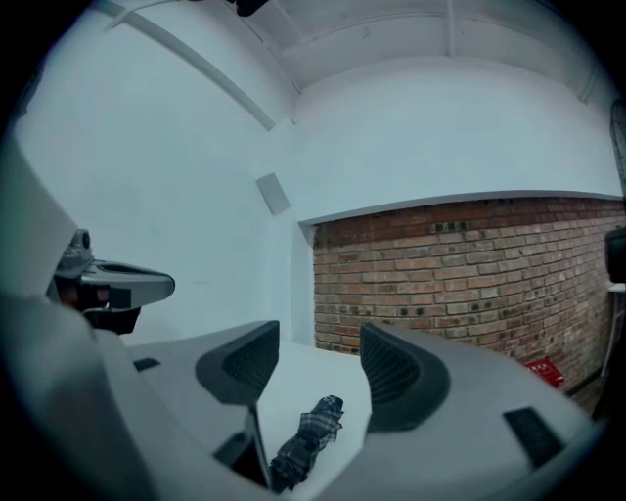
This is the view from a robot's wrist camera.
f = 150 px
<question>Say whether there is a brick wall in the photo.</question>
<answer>Yes, there is.</answer>
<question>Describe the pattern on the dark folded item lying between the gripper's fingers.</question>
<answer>It has a plaid pattern of light lines on dark fabric.</answer>
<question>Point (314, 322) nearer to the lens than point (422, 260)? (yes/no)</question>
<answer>no</answer>
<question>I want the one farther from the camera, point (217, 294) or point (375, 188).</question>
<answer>point (375, 188)</answer>
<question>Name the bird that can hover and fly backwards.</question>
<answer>The hummingbird</answer>
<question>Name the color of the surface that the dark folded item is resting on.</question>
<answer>White</answer>
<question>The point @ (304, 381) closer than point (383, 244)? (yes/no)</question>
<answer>yes</answer>
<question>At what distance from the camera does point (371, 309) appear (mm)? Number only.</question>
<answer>732</answer>
